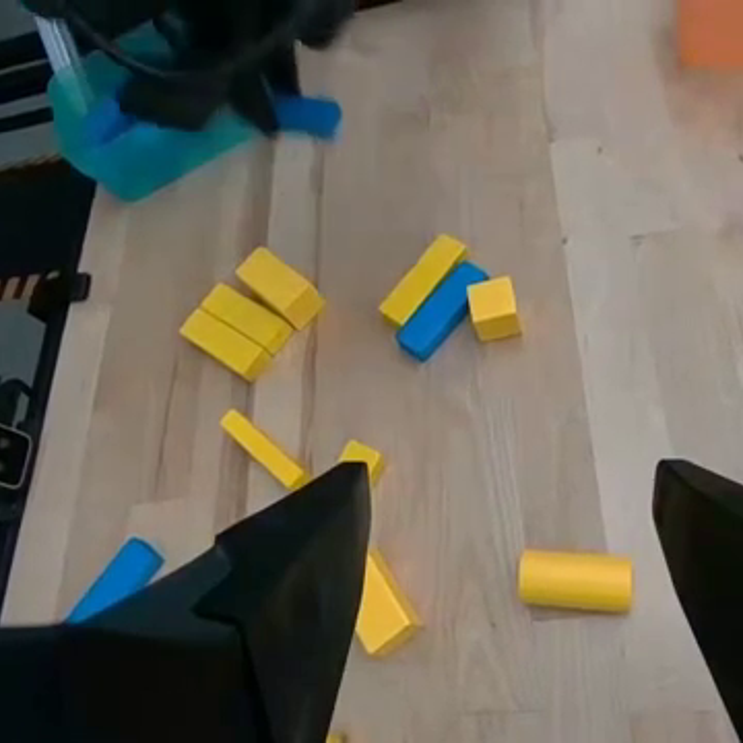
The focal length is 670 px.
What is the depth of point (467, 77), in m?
0.570
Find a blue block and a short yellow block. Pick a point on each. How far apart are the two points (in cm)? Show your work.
Blue block: pixel (442, 310), depth ~ 46.2 cm
Short yellow block: pixel (205, 331), depth ~ 50.3 cm
Gap in the image plane ~ 18.0 cm
Depth gap = 50.3 - 46.2 = 4.1 cm
Straight-line distance = sqrt(gap in the image plane**2 + depth gap**2) = sqrt(18.0**2 + 4.1**2) = 18.5 cm
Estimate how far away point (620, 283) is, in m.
0.456
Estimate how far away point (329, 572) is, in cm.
8.2
